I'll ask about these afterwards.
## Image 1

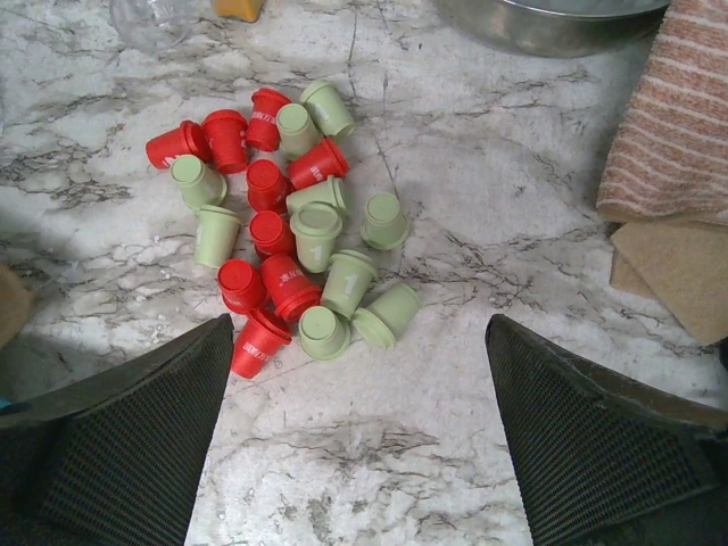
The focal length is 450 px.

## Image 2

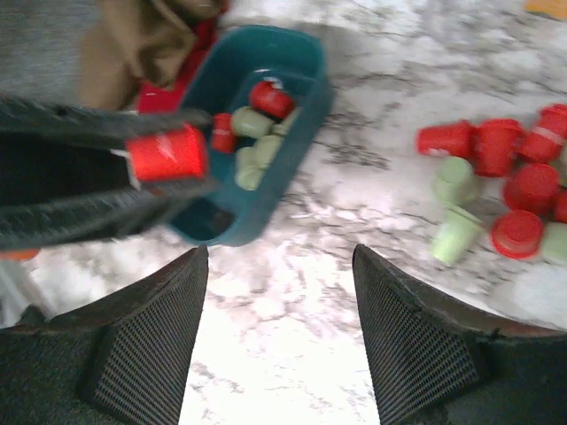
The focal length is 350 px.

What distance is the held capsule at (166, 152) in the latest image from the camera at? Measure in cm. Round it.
around 20 centimetres
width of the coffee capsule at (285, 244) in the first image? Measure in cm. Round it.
around 3 centimetres
